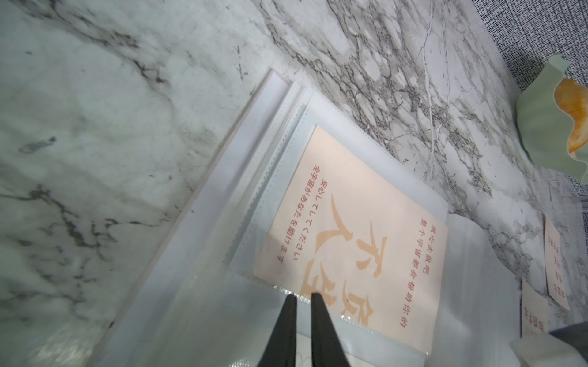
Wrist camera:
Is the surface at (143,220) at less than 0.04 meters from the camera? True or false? false
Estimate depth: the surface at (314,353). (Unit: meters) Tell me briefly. Measured from the camera, the surface at (314,353) is 0.07 meters away.
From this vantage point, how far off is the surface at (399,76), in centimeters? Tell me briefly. The distance between the lens and the surface at (399,76) is 21 centimeters.
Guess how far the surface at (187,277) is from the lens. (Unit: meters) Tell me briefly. In camera coordinates, the surface at (187,277) has a depth of 0.09 meters.
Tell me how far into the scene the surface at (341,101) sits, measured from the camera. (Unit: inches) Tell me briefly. The surface at (341,101) is at a depth of 7 inches.
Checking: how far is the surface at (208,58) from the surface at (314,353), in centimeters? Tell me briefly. Measured point to point, the surface at (208,58) and the surface at (314,353) are 14 centimeters apart.
